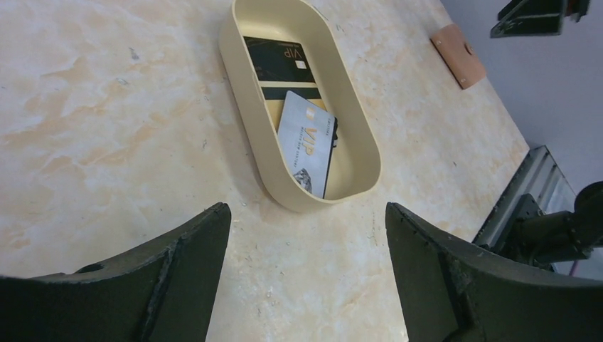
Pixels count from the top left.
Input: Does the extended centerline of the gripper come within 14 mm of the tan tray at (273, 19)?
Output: No.
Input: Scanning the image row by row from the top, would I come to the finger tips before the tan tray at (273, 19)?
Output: No.
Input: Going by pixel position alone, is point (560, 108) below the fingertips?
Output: No.
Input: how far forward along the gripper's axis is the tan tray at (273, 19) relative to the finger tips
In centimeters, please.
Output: About 20.8 cm.
